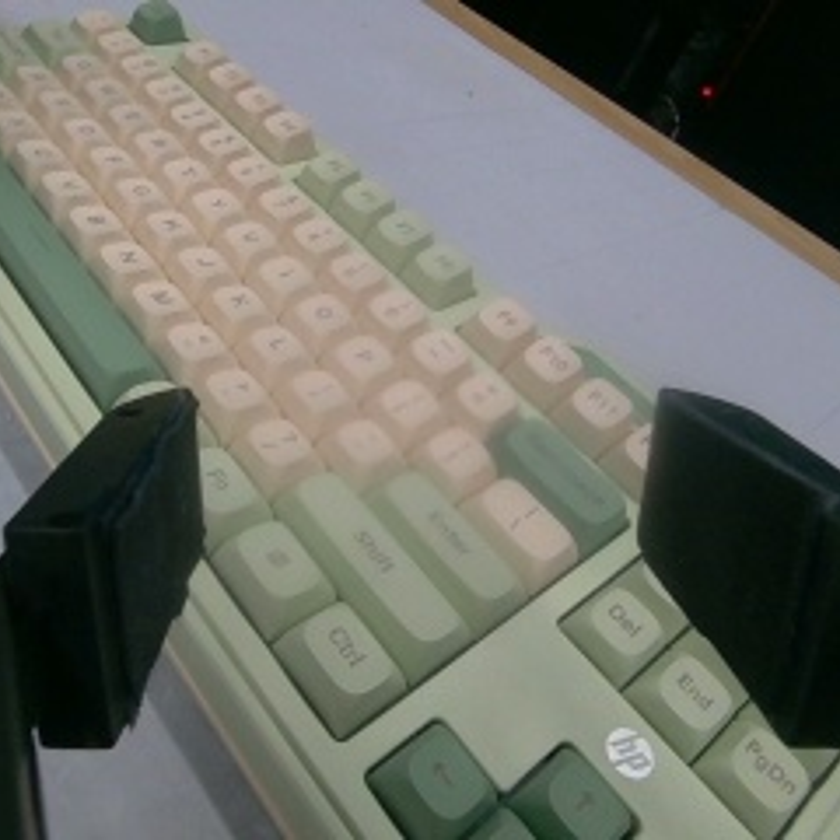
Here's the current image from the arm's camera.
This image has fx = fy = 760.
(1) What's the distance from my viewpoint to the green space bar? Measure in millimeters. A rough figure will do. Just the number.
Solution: 185
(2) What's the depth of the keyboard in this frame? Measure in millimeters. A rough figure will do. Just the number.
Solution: 156
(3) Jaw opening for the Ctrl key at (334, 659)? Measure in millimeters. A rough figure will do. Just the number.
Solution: 16
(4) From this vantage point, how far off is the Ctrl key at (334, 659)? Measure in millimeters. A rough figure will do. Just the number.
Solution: 147
